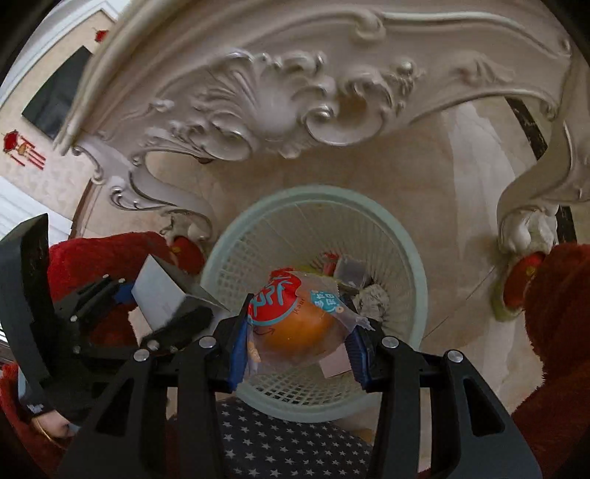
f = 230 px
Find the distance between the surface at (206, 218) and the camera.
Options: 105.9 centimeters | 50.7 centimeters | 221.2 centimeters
50.7 centimeters
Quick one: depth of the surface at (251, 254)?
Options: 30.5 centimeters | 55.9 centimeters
30.5 centimeters
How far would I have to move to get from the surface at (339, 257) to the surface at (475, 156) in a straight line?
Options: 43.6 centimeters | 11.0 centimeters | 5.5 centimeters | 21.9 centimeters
43.6 centimeters
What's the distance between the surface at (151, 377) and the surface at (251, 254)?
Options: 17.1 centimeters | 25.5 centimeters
25.5 centimeters
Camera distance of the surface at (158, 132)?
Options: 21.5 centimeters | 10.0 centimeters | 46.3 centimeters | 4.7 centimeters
21.5 centimeters
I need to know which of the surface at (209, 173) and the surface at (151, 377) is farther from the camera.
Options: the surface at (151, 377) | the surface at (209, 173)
the surface at (209, 173)
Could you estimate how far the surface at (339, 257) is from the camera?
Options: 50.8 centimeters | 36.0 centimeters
36.0 centimeters
